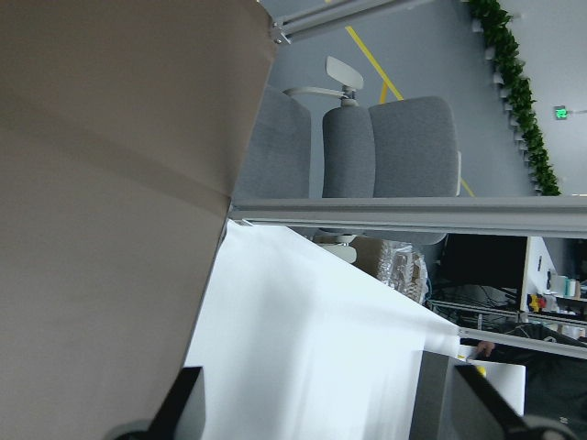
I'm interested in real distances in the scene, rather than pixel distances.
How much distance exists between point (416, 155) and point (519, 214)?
106.7cm

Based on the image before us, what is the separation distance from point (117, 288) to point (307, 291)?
0.434 metres

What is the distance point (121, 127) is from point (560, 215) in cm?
46.6

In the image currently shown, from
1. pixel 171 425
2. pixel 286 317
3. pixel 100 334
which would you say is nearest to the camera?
pixel 171 425

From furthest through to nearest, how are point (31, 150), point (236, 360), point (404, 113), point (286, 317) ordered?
point (404, 113) → point (286, 317) → point (236, 360) → point (31, 150)

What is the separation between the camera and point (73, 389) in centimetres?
45.3

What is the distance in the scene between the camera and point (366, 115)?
4.884 feet

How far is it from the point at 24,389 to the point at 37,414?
1.27 inches

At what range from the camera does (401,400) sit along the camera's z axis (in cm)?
123.2

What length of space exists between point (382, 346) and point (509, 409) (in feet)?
3.541

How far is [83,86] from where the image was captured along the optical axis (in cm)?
45.8

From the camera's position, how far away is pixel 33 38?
1.371 feet

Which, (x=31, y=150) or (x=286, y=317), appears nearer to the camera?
(x=31, y=150)

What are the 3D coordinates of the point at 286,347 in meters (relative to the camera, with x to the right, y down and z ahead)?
(-0.015, 0.243, 0.797)

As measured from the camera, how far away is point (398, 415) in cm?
121.6

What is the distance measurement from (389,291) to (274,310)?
50.3 centimetres

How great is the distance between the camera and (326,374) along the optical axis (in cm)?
90.7

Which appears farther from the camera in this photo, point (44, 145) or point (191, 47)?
point (191, 47)

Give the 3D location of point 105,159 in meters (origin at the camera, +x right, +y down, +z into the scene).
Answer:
(-0.213, -0.067, 0.478)

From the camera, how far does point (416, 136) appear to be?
4.684 ft

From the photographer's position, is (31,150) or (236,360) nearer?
(31,150)

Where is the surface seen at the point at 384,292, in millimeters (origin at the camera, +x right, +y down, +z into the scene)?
(244, 202, 1149)

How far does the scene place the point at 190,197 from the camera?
576 mm
